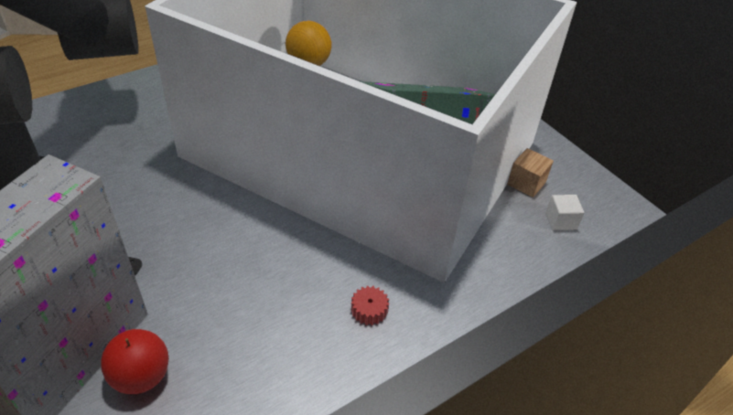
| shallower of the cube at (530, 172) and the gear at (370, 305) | the gear |
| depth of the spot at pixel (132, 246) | 74.2 cm |
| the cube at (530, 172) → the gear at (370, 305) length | 28.9 cm |
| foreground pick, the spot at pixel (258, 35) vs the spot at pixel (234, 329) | the spot at pixel (234, 329) |
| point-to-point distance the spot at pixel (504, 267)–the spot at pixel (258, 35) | 46.7 cm |
